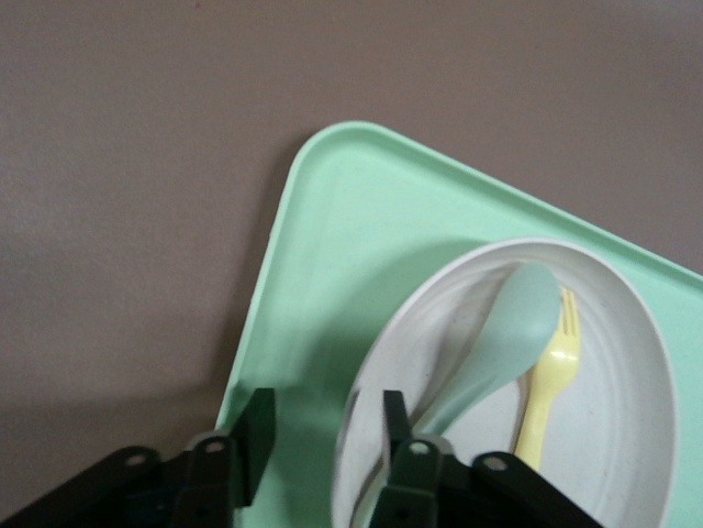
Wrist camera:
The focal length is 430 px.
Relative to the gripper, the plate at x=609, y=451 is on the right.
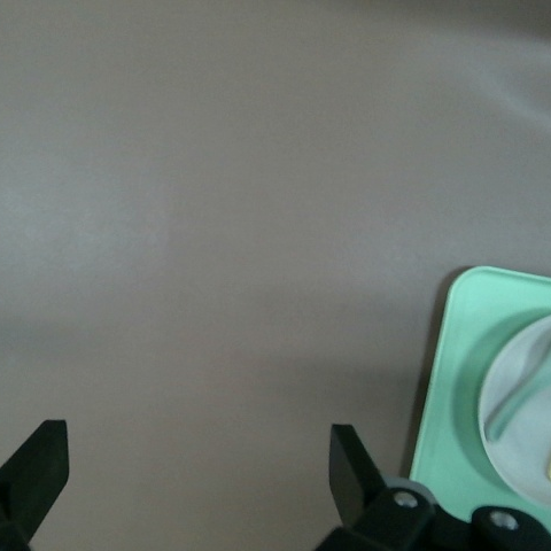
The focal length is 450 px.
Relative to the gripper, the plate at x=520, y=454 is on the right.
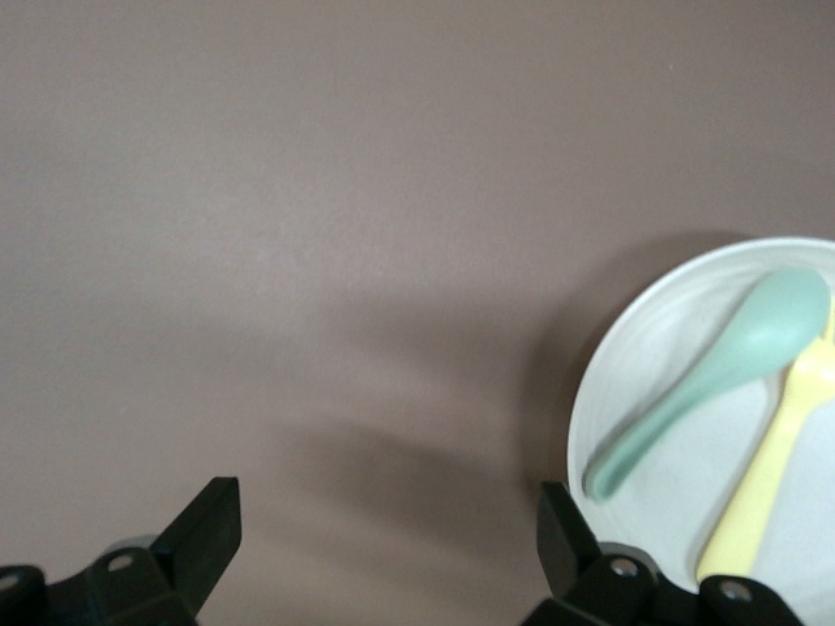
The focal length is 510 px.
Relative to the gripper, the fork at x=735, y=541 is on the right.
